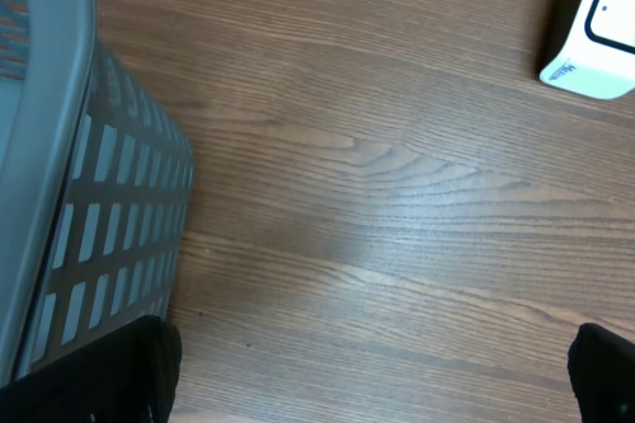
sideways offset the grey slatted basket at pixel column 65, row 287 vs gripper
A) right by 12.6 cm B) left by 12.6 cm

B

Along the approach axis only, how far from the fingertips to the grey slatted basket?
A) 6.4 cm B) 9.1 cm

A

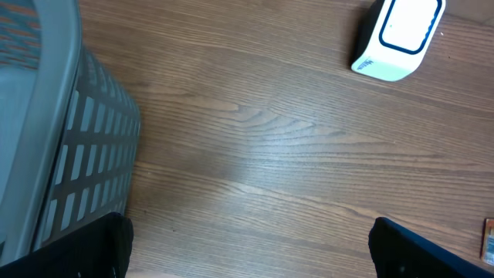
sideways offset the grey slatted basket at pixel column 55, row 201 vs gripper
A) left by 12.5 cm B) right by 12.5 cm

A

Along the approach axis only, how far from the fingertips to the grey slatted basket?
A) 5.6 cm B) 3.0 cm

A

